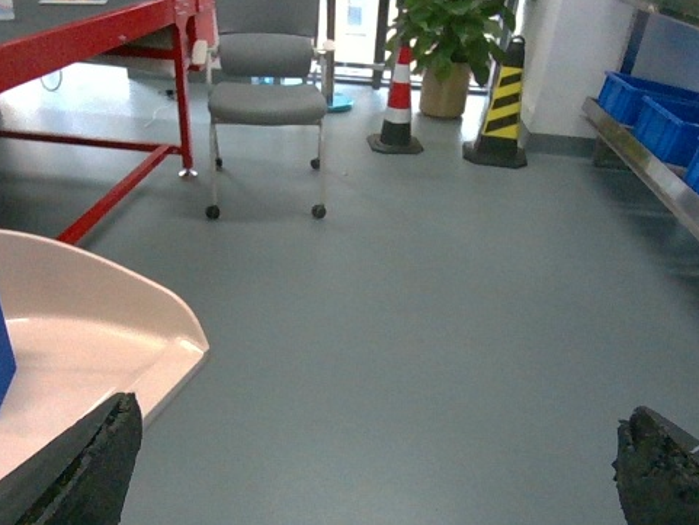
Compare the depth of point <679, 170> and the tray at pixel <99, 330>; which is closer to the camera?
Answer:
tray at pixel <99, 330>
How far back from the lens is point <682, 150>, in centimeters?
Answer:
226
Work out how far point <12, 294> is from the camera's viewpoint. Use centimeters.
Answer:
32
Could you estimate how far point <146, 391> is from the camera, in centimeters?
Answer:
29
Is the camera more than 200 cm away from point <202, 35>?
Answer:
yes
